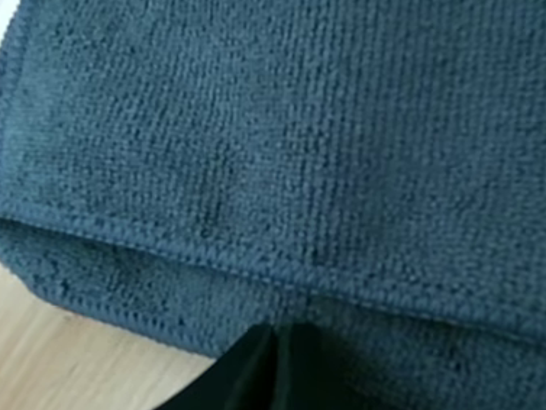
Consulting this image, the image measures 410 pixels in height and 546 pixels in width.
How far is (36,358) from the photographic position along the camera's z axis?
0.602ft

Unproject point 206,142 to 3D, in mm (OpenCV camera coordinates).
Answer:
(-14, -14, 126)

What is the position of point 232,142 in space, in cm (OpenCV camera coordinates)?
(-0.8, -1.3, 12.3)

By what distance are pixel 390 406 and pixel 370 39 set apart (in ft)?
0.235

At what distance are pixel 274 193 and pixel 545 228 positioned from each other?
5.3cm

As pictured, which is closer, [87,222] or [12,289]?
[87,222]

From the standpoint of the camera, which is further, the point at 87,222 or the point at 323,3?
the point at 87,222

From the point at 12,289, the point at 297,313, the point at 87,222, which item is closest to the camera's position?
the point at 297,313

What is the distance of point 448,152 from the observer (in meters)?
0.104

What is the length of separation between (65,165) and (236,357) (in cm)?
7.3

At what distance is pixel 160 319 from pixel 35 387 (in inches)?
2.81

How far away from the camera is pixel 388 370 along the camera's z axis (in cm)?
10.7

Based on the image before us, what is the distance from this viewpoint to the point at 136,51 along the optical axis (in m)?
0.138

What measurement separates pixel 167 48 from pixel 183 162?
28 millimetres

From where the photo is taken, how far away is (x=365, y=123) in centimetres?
10.9

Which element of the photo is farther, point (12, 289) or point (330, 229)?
point (12, 289)

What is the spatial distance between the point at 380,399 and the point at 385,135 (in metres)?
0.051

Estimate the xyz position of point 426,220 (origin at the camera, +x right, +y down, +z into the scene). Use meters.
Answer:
(0.029, 0.003, 0.104)

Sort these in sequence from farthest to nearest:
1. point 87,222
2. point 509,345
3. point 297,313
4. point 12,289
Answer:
point 12,289, point 87,222, point 297,313, point 509,345

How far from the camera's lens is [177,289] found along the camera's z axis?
0.134 m

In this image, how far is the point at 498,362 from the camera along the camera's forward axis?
96 mm

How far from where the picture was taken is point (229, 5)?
0.127 m

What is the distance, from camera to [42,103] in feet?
0.496
